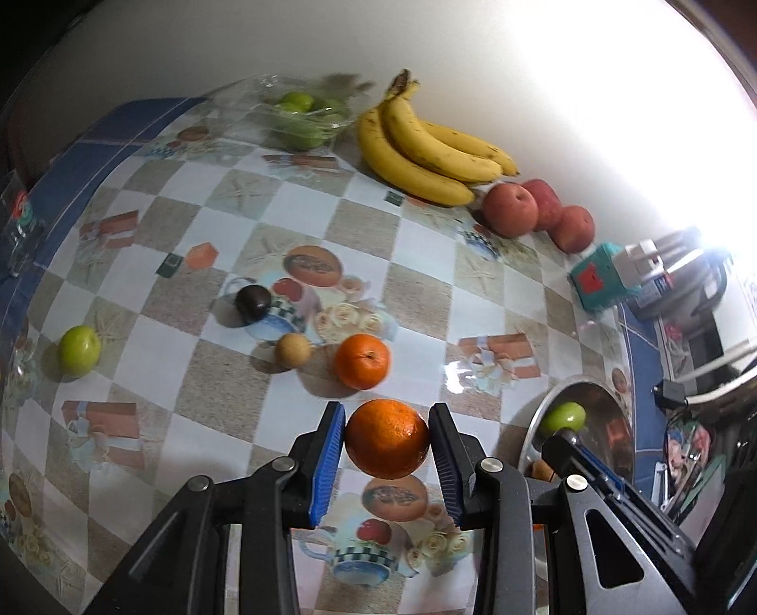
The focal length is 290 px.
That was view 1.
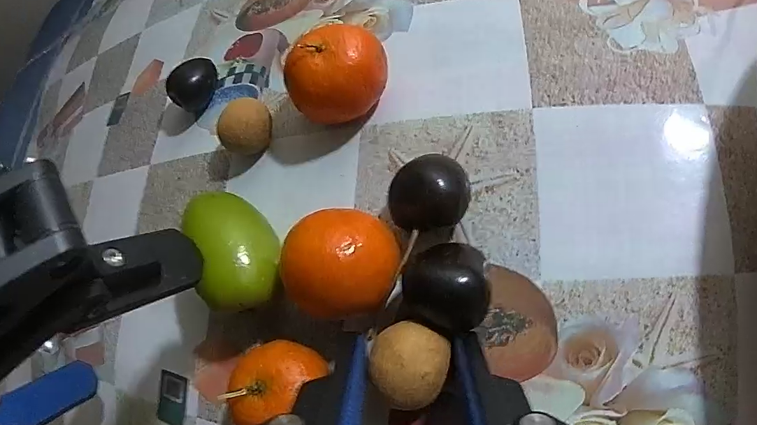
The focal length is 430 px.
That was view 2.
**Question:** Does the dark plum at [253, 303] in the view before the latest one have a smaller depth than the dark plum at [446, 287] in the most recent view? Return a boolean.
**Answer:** false

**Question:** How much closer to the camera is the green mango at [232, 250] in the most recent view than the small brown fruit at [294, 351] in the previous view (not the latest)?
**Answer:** 0.062 metres

